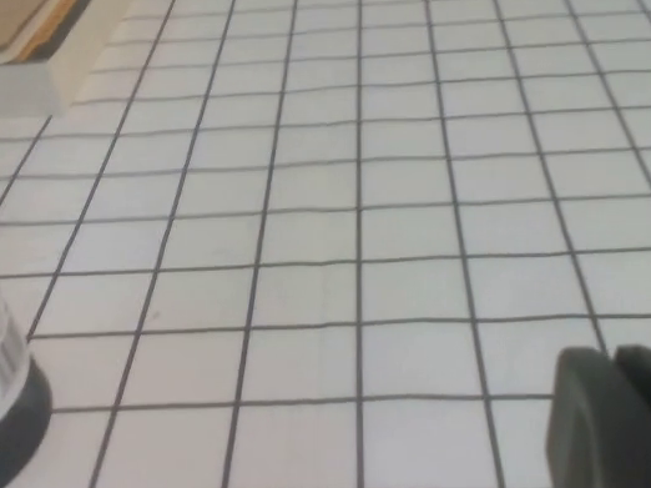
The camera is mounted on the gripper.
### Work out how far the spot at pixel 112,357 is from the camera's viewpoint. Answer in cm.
~31.3 centimeters

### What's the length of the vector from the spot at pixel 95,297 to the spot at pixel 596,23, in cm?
~36.6 centimeters

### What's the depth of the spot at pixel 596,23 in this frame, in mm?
~502 millimeters

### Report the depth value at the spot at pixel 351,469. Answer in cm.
~26.2 centimeters

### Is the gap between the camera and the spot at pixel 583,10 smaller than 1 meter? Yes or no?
Yes

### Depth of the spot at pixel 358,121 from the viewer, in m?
~0.435 meters

